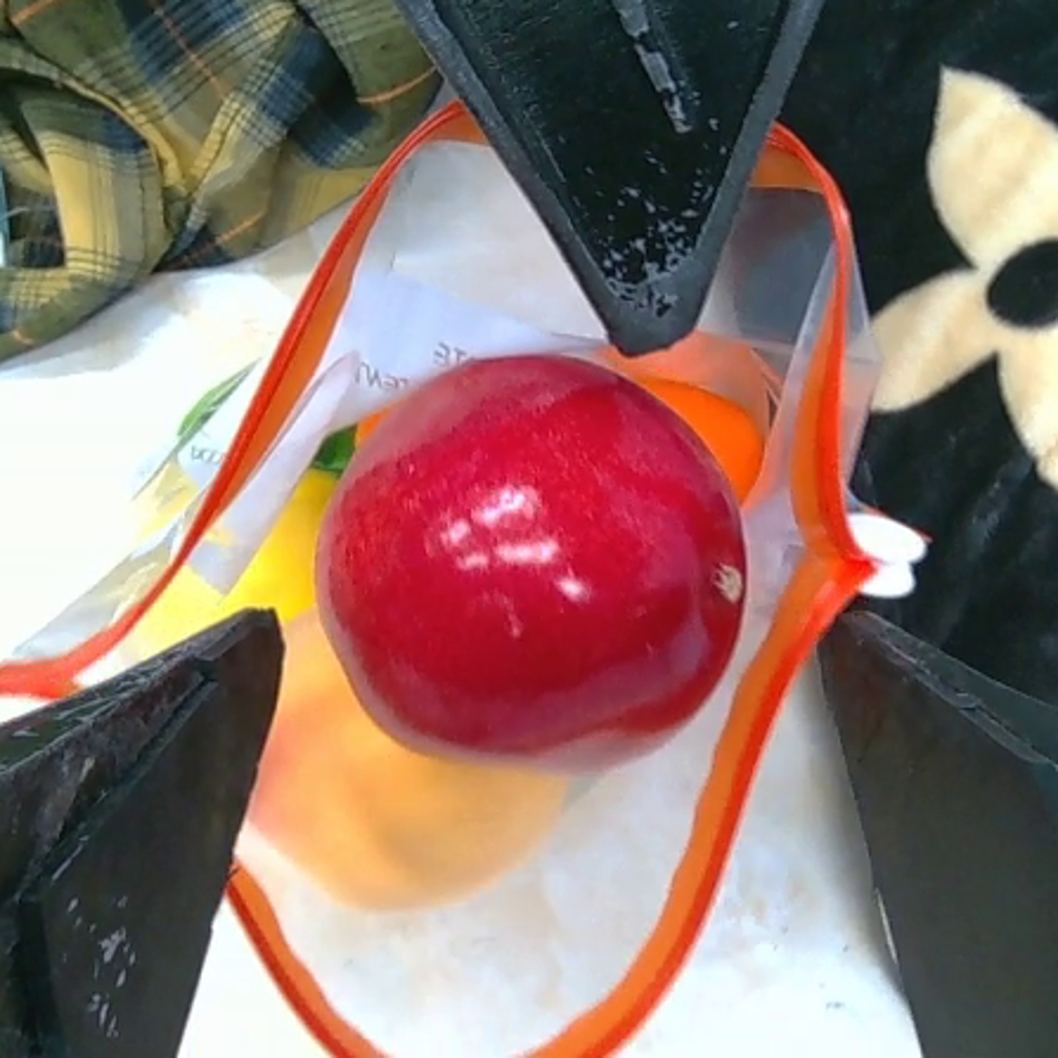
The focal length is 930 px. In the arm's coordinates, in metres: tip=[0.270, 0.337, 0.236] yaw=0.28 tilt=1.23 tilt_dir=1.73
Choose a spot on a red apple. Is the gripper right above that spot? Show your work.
Red apple: pixel (529, 543)
Spot straight below the gripper: (556, 623)
Error right in the image ~ -0.009 m
Error up in the image ~ 0.009 m
Image right, in the arm's axes = (cos(yaw), sin(yaw)) = (cos(0.28), sin(0.28)) = (0.961, 0.276)
Image up, in the arm's axes = (-sin(yaw), cos(yaw)) = (-0.276, 0.961)
Move = error right * image right + error up * image up = -0.009 * (0.961, 0.276) + 0.009 * (-0.276, 0.961) = (-0.011, 0.006) m
Target = tip + move = (0.270, 0.337) + (-0.011, 0.006) = (0.259, 0.343) m
Distance to move = sqrt((-0.011)**2 + 0.006**2) = 0.013 m
Lined up (within 0.02 m)? 0.013 < 0.02, so yes
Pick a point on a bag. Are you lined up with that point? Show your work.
Bag: pixel (351, 957)
Spot straight below the gripper: (556, 623)
Error right in the image ~ -0.004 m
Error up in the image ~ -0.076 m
Image right, in the arm's axes = (cos(yaw), sin(yaw)) = (cos(0.28), sin(0.28)) = (0.961, 0.276)
Image up, in the arm's axes = (-sin(yaw), cos(yaw)) = (-0.276, 0.961)
Move = error right * image right + error up * image up = -0.004 * (0.961, 0.276) + (-0.076) * (-0.276, 0.961) = (0.017, -0.074) m
Target = tip + move = (0.270, 0.337) + (0.017, -0.074) = (0.287, 0.263) m
Distance to move = sqrt(0.017**2 + (-0.074)**2) = 0.076 m
Lined up (within 0.02 m)? 0.076 >= 0.02, so no
